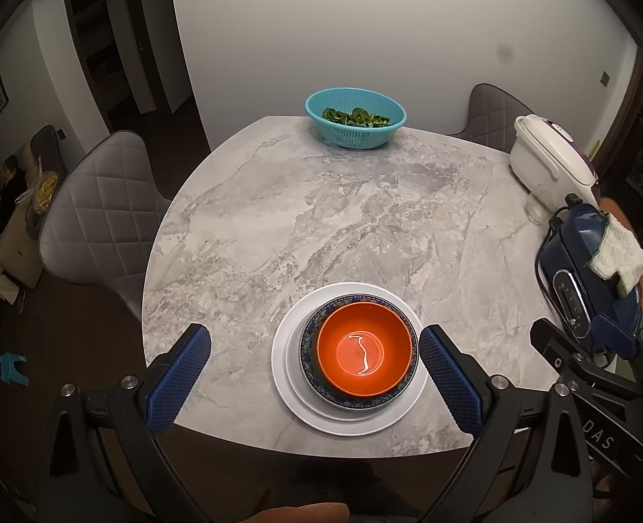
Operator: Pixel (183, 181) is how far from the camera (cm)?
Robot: 158.1 cm.
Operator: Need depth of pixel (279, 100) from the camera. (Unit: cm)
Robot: 99.0 cm.
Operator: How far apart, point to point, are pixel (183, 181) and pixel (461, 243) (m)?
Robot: 1.770 m.
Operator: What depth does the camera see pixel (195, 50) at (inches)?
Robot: 28.9 in.
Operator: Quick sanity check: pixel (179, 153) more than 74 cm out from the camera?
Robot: Yes.
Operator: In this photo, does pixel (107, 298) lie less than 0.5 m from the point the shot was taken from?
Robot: No.
